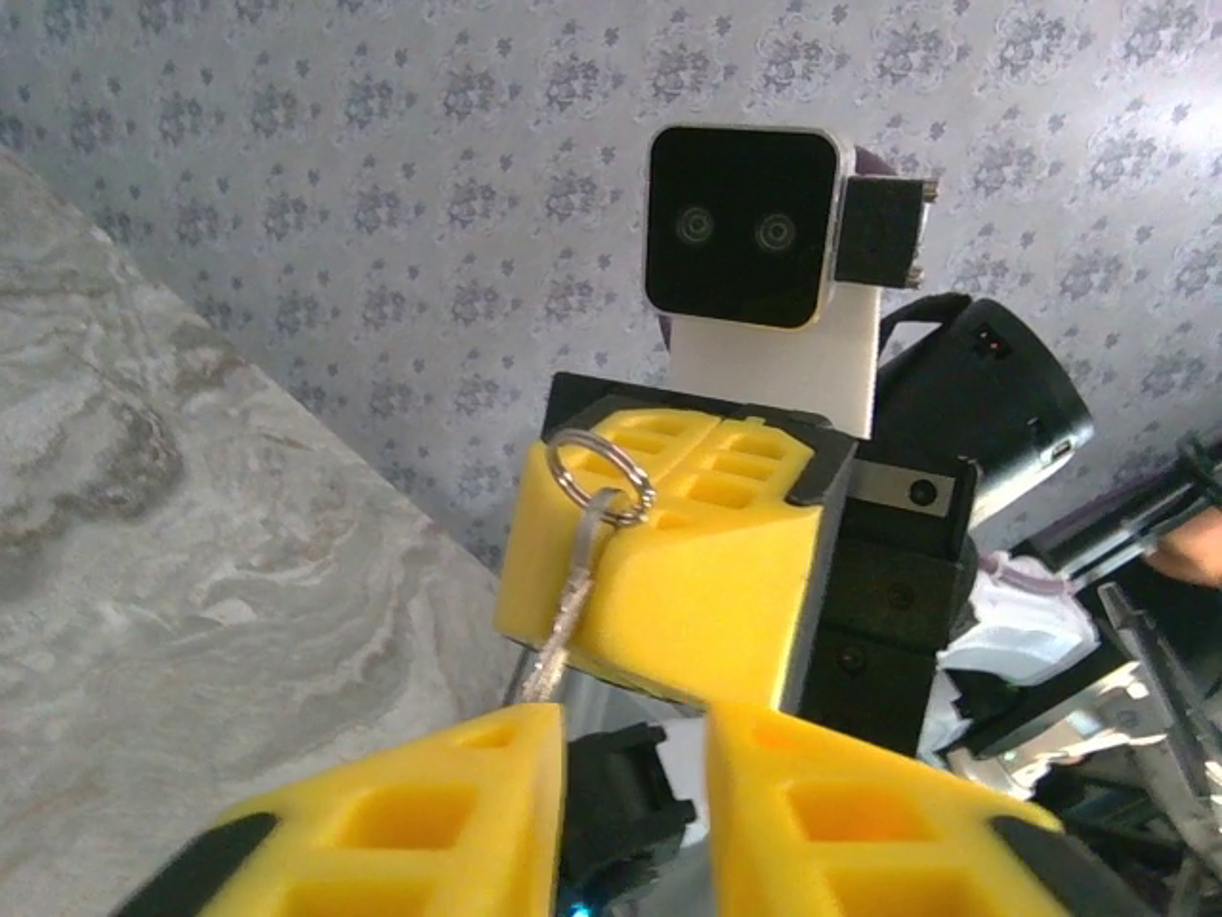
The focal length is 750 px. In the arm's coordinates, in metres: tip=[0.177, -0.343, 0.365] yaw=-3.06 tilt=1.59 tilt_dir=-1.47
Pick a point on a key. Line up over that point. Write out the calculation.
Key: pixel (541, 682)
Where the gripper would land: (621, 736)
Error right in the picture ≈ -0.014 m
Error up in the picture ≈ -0.003 m
Picture right, in the arm's axes = (cos(yaw), sin(yaw)) = (cos(-3.06), sin(-3.06)) = (-0.997, -0.082)
Picture up, in the arm's axes = (-sin(yaw), cos(yaw)) = (0.082, -0.997)
Move = error right × picture right + error up × picture up = -0.014 × (-0.997, -0.082) + (-0.003) × (0.082, -0.997) = (0.014, 0.004) m
Target = tip + move = (0.177, -0.343) + (0.014, 0.004) = (0.191, -0.339) m
Distance to move = √(0.014² + 0.004²) = 0.015 m
Already lined up (within 0.02 m)? 0.015 < 0.02, so yes
